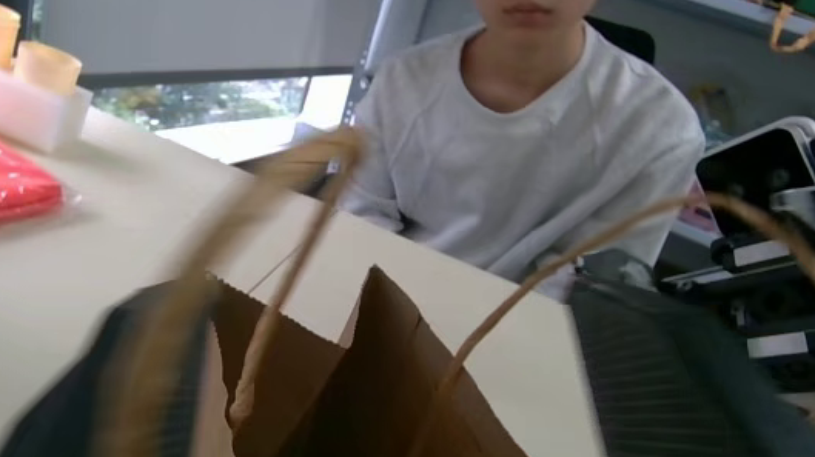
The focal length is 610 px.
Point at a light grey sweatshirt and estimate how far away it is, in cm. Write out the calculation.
Pixel: (498, 190)
Edges: (372, 80), (660, 199)
Size in the image = √((660 - 372)² + (199 - 80)²) = 312 px
Real size ≈ 40.8 cm
Depth = focal length × real size / size in the image = 610 × 40.8 / 312 = 79.8 cm
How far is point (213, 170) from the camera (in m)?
0.679
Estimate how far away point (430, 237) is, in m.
0.913
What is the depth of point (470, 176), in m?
0.828
